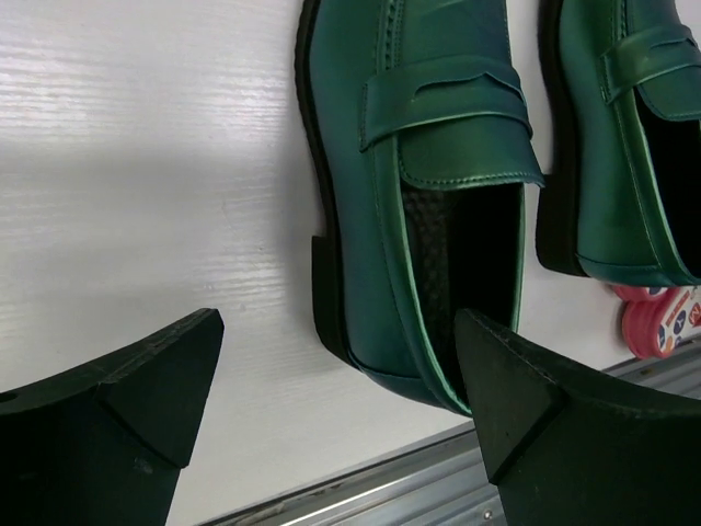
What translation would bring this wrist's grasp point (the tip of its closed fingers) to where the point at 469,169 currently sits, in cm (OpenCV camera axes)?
(5.4, -5.8, 2.8)

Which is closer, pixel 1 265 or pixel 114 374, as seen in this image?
pixel 114 374

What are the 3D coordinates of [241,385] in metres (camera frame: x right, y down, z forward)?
(-0.065, 0.067, 0.249)

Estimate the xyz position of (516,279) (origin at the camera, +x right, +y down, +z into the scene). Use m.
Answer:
(0.082, 0.005, 0.215)

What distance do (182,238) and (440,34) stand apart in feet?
0.500

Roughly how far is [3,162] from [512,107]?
0.214 meters

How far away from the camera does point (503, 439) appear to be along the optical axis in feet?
0.342

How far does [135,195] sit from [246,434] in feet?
0.498

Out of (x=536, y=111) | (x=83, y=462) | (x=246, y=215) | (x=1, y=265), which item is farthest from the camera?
(x=536, y=111)

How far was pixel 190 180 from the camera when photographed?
0.208 meters

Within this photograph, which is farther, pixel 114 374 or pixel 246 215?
pixel 246 215

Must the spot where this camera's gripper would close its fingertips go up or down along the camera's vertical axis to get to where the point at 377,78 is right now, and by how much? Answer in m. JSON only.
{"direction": "up", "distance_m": 0.099}

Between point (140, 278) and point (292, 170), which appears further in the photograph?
point (292, 170)

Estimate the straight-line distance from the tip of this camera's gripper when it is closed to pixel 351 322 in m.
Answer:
0.074

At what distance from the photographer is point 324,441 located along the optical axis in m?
0.290

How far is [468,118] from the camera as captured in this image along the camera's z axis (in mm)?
181

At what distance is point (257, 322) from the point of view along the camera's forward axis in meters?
0.244

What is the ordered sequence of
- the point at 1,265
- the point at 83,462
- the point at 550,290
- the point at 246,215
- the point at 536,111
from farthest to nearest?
the point at 550,290 → the point at 536,111 → the point at 246,215 → the point at 1,265 → the point at 83,462

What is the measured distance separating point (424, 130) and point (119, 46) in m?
0.135

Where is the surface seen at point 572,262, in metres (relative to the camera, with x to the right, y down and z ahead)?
(0.170, -0.005, 0.332)

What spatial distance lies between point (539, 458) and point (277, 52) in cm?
20.9

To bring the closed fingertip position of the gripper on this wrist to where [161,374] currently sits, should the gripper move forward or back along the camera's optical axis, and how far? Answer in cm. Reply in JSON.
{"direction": "back", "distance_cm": 4.5}

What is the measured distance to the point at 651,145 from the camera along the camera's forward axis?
264mm

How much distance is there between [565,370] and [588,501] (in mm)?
25

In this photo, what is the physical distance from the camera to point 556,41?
0.299 meters

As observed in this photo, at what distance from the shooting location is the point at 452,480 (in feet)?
1.219

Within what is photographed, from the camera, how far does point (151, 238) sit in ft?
0.674
